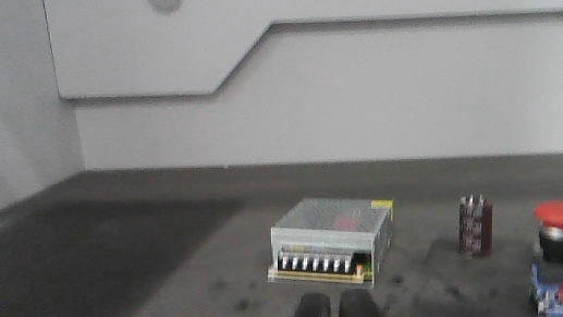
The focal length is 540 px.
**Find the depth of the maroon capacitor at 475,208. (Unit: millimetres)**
501 millimetres

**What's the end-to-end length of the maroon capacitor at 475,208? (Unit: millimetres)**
57 millimetres

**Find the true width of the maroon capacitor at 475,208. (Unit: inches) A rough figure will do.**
1 inch

